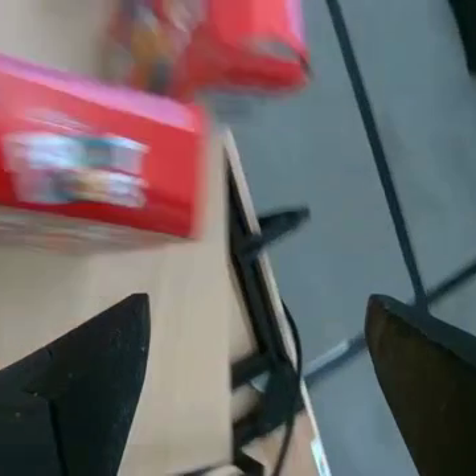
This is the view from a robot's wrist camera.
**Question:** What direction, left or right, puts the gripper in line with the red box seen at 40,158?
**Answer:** left

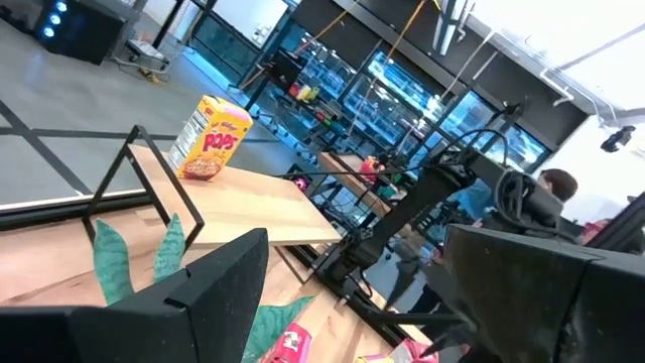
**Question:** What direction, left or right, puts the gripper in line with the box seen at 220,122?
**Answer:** left

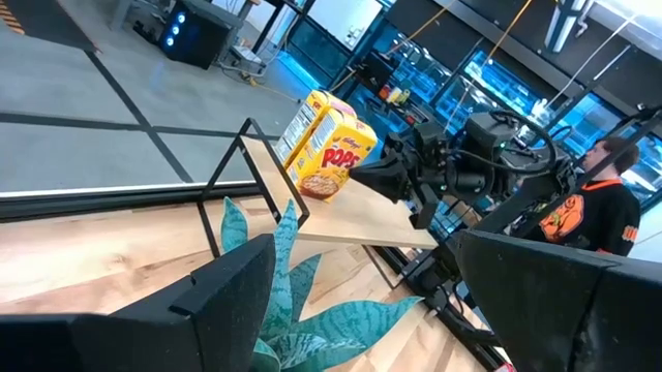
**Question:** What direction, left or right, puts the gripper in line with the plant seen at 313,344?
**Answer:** left

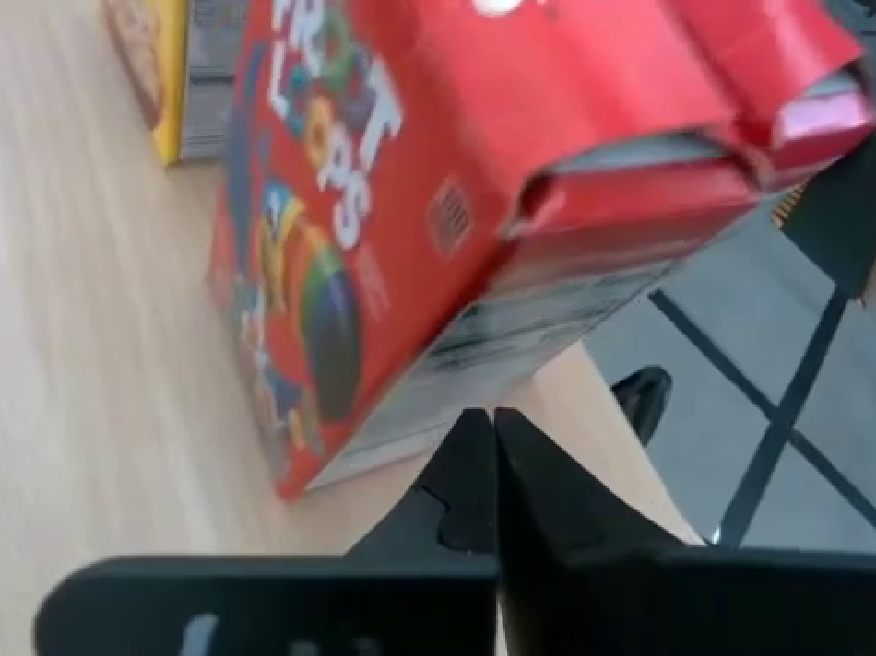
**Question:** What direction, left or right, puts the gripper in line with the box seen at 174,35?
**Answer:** left

